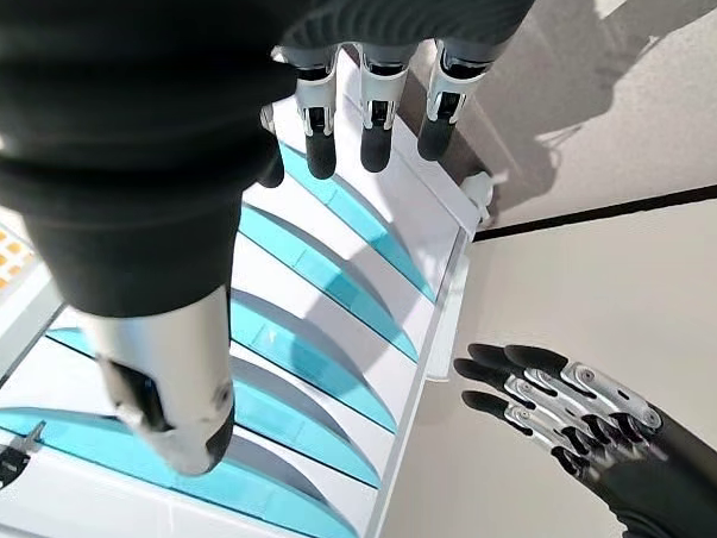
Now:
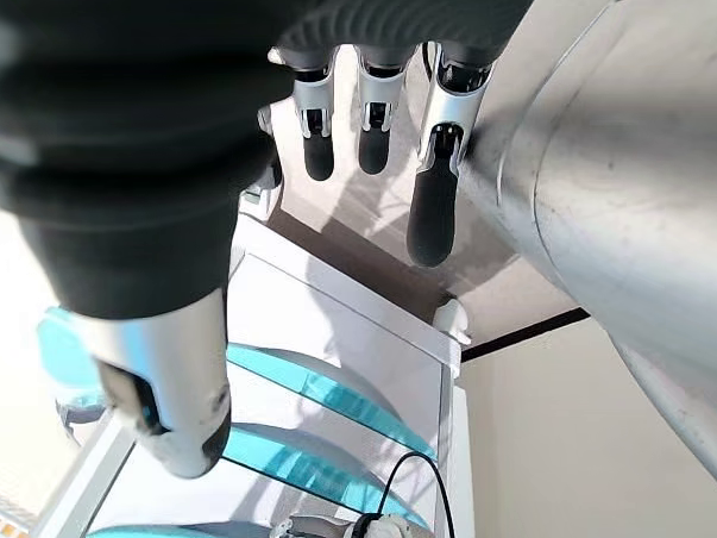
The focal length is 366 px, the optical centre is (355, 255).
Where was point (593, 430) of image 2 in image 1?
[583, 314]
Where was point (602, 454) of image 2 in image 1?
[585, 334]
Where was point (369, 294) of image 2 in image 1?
[410, 133]
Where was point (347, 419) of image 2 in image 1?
[368, 245]
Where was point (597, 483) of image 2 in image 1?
[571, 356]
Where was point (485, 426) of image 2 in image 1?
[473, 296]
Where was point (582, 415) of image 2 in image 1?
[575, 301]
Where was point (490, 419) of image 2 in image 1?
[480, 291]
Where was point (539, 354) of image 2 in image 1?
[548, 243]
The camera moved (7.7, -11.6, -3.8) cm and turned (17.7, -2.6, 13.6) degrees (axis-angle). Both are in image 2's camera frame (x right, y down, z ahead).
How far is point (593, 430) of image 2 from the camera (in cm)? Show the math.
In image 1: (583, 314)
Lens distortion: small
With the camera's turn undone = (583, 314) rotated by (-17.7, 2.6, -13.6) degrees = (649, 376)
Disparity in x = 649 - 593 = 56 px
Pixels from centre = 649 - 355 = 294 px
Depth = (focal length * move right - pixels from centre * move ahead) / disparity = (366 * 7.7 - 294 * (-3.8)) / 56 = (2818.2 - (-1117.2)) / 56 = 3935.4 / 56 = 70.3 cm
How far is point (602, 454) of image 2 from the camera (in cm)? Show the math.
In image 1: (585, 334)
Lens distortion: small
With the camera's turn undone = (585, 334) rotated by (-17.7, 2.6, -13.6) degrees = (662, 399)
Disparity in x = 662 - 602 = 60 px
Pixels from centre = 662 - 355 = 307 px
Depth = (focal length * move right - pixels from centre * move ahead) / disparity = (366 * 7.7 - 307 * (-3.8)) / 60 = (2818.2 - (-1166.6)) / 60 = 3984.8 / 60 = 66.4 cm
